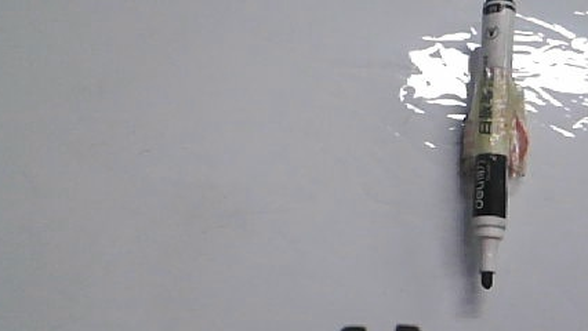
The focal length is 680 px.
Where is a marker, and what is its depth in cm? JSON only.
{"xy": [496, 95], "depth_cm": 30.0}
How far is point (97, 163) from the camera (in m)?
0.313
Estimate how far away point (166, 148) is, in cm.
31.7
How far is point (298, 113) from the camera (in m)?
0.325
